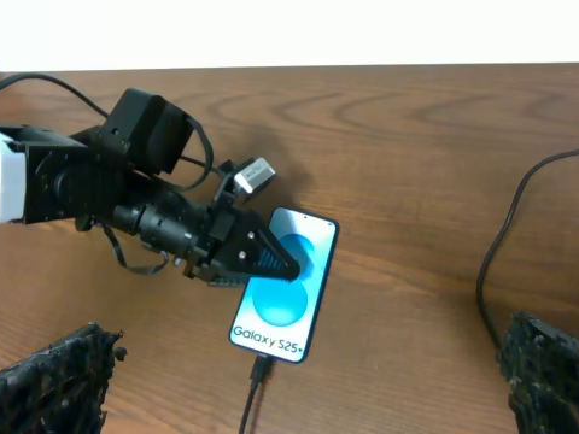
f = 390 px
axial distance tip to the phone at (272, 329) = 23.7 cm.
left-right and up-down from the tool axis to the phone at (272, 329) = 2.7 cm left and 19.6 cm down.
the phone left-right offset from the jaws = 2.7 cm left.
